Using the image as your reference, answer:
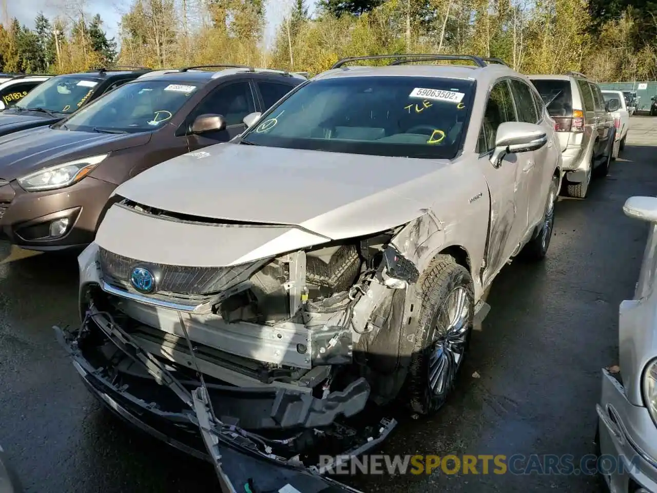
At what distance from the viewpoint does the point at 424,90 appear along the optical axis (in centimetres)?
373

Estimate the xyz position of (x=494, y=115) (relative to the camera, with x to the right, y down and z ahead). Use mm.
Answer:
(1158, -914, 3812)

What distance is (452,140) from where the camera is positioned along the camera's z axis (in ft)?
10.9

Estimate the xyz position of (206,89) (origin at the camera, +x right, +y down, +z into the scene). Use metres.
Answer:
(-1.36, -1.74, 6.07)

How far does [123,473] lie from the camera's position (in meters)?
2.66

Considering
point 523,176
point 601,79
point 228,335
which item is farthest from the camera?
point 601,79

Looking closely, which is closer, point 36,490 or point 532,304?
point 36,490

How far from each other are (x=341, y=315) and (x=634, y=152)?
14920mm

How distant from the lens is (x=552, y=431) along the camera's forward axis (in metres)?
2.94

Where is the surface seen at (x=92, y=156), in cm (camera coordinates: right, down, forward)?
(-211, -80, 490)

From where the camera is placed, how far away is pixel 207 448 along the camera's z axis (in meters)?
1.98

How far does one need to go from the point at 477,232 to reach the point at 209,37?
30.4 m

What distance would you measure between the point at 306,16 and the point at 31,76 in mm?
30337

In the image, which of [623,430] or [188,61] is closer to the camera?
[623,430]

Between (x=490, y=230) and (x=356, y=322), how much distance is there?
1397 mm

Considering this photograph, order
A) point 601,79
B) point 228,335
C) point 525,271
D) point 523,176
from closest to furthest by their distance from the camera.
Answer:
point 228,335, point 523,176, point 525,271, point 601,79

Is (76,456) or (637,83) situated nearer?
(76,456)

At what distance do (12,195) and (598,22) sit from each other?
45.9 m

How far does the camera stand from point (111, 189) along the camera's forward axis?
489 centimetres

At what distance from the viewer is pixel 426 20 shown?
1130 inches

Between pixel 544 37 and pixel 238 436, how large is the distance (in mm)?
25322

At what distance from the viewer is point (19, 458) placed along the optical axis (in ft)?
9.04

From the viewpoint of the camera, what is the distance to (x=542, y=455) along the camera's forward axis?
2756 millimetres
